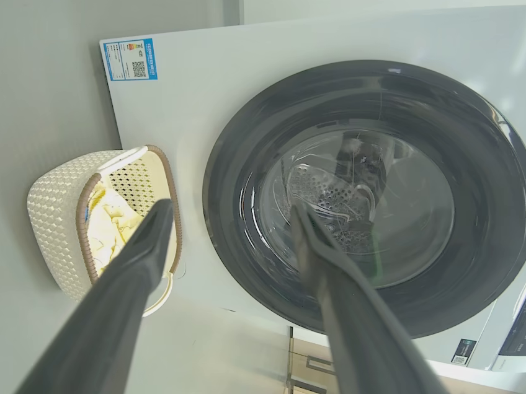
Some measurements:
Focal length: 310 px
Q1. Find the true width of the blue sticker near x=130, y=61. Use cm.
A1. 6.2 centimetres

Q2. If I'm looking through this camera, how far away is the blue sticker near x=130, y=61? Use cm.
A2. 49.3 centimetres

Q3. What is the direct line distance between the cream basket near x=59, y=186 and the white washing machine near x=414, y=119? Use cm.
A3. 47.6 centimetres

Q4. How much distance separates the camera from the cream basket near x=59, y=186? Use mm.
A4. 413 millimetres

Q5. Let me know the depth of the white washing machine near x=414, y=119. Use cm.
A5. 38.6 centimetres

